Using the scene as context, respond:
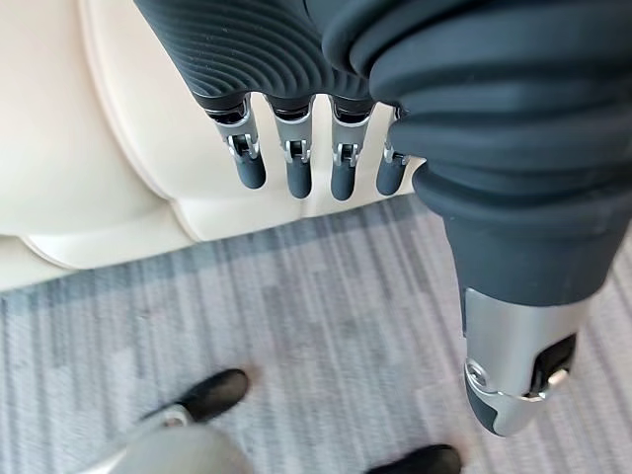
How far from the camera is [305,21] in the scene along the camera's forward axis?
0.214 feet

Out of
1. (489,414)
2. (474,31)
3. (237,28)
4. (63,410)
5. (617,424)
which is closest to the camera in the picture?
(474,31)

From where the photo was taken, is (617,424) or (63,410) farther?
(617,424)

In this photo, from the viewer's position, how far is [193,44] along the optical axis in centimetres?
7.3

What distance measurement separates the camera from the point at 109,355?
1.779 feet

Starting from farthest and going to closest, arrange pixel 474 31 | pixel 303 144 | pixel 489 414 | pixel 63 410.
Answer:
1. pixel 63 410
2. pixel 303 144
3. pixel 489 414
4. pixel 474 31

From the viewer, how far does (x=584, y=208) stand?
0.053m

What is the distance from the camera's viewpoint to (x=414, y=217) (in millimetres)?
682

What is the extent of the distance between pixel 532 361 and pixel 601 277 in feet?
0.107

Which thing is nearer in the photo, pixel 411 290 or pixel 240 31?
pixel 240 31

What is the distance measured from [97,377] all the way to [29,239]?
0.274 meters

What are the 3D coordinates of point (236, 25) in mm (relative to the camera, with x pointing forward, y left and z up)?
(67, 19, 50)

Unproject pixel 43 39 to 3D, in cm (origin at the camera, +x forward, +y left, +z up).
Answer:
(24.1, 22.2, 17.1)

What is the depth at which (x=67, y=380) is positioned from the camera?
0.524 m

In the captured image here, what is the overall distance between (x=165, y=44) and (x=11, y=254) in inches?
19.61

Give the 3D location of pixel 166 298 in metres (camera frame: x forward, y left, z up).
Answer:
(0.580, 0.293, -0.084)

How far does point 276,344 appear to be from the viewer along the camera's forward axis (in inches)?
22.72

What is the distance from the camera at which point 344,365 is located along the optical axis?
0.578 meters

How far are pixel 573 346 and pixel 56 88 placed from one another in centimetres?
36.8

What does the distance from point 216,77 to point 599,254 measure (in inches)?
3.96

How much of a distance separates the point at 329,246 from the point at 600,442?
2.135 ft

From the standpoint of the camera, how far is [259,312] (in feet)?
1.937
